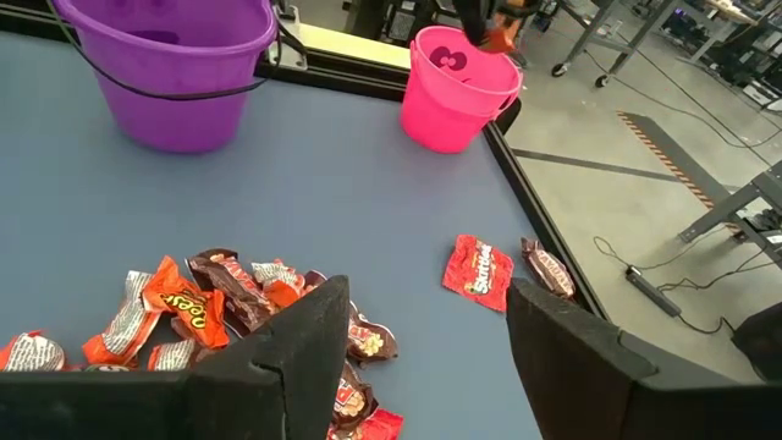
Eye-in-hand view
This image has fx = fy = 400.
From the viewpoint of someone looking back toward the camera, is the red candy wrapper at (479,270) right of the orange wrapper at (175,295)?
No
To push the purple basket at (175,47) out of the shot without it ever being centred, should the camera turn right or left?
Right
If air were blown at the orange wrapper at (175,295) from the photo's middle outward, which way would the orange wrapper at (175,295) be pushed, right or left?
Left
